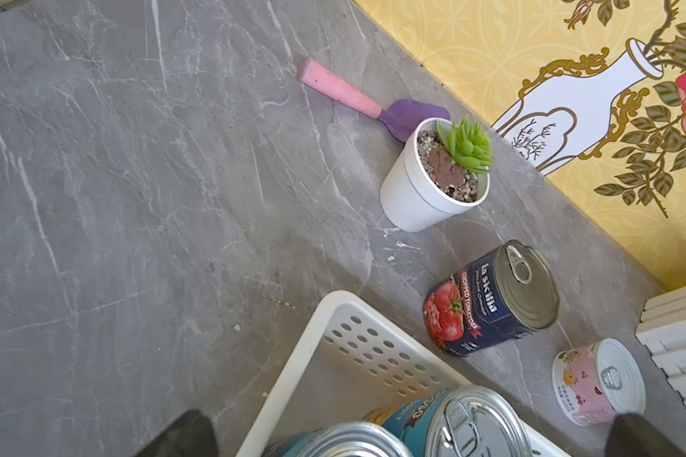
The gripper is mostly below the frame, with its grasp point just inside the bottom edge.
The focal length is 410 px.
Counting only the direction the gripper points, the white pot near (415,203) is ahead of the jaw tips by 29 centimeters.
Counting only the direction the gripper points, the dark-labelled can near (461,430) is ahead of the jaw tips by 10 centimeters.
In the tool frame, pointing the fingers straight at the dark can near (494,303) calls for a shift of 7 centimeters right and 13 centimeters down.
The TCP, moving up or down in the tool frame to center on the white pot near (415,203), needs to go 9 centimeters down.
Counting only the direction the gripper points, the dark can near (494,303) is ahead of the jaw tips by 20 centimeters.
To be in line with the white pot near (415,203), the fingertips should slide 1 centimeter right.
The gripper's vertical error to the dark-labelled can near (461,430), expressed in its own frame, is 14 centimeters down.
